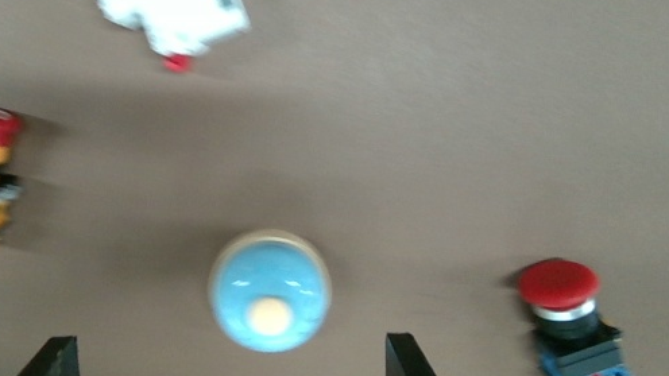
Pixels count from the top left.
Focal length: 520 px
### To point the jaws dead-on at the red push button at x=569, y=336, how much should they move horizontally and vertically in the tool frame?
Right: 6.8 inches and down: 2.0 inches

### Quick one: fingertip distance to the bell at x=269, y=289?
Approximately 4.1 inches

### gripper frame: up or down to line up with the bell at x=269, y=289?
Down

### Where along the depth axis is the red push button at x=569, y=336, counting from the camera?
Approximately 10.8 inches

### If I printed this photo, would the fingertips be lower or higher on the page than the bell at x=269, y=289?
Lower

